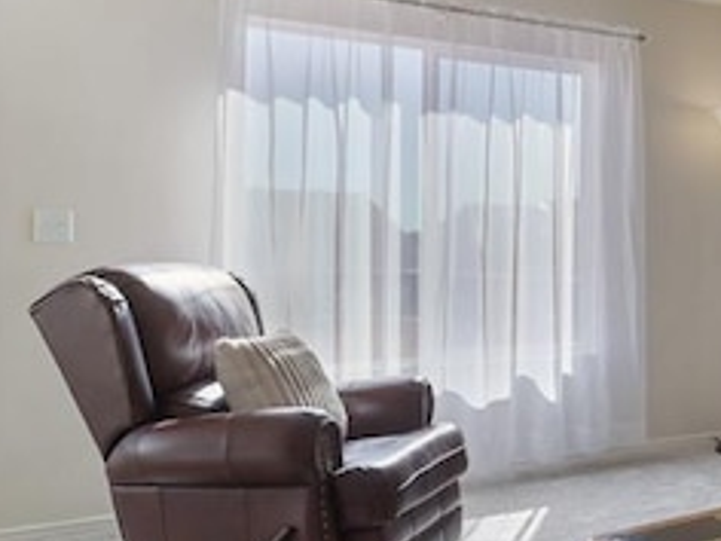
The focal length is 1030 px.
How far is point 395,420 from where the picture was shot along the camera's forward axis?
11.3ft

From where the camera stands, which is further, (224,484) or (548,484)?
(548,484)

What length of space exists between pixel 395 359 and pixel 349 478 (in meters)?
1.63

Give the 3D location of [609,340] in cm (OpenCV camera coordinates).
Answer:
(120, 34, 482)

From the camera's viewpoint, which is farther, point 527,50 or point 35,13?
point 527,50

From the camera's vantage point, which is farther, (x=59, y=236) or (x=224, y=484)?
(x=59, y=236)

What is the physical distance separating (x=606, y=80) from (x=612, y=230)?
0.72 m

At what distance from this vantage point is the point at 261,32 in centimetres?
420

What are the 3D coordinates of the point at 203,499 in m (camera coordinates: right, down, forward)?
(-0.40, 0.61, 2.85)

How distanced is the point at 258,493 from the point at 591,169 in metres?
2.65

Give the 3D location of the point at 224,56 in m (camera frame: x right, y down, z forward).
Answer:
(-0.49, -0.81, 4.13)

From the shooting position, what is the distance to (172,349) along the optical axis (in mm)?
3203

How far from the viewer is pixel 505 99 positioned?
461cm

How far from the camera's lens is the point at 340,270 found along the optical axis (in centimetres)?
425

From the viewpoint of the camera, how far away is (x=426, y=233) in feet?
14.5

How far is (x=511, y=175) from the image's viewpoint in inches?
181

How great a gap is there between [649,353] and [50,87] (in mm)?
2925

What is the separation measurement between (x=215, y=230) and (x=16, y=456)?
105cm

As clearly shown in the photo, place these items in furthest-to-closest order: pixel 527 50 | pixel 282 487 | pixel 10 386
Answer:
pixel 527 50 → pixel 10 386 → pixel 282 487

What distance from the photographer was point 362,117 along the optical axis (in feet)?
14.2

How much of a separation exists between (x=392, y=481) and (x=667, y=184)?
9.61 ft

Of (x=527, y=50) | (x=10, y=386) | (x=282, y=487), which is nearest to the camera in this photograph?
(x=282, y=487)

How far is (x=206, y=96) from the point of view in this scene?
13.7 feet
